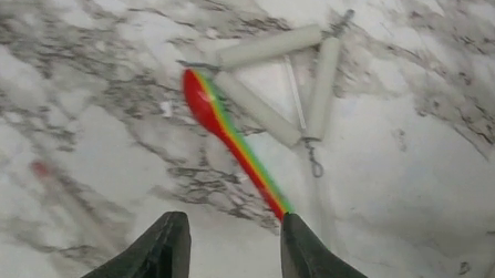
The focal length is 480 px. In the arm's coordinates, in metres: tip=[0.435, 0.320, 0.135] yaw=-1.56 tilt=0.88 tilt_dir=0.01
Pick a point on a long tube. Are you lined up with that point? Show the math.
Long tube: pixel (93, 230)
Going straight down, the gripper lands at: (242, 197)
Offset right in the image ≈ -0.082 m
Offset up in the image ≈ -0.018 m
Image right, in the arm's axes = (cos(yaw), sin(yaw)) = (cos(-1.56), sin(-1.56)) = (0.011, -1.000)
Image up, in the arm's axes = (-sin(yaw), cos(yaw)) = (1.000, 0.011)
Move = offset right × image right + offset up × image up = -0.082 × (0.011, -1.000) + (-0.018) × (1.000, 0.011) = (-0.019, 0.082) m
New position = tip + move = (0.435, 0.320) + (-0.019, 0.082) = (0.416, 0.402) m
Length of the move = √((-0.019)² + 0.082²) = 0.084 m
Lined up (within 0.02 m)? 0.084 ≥ 0.02, so no
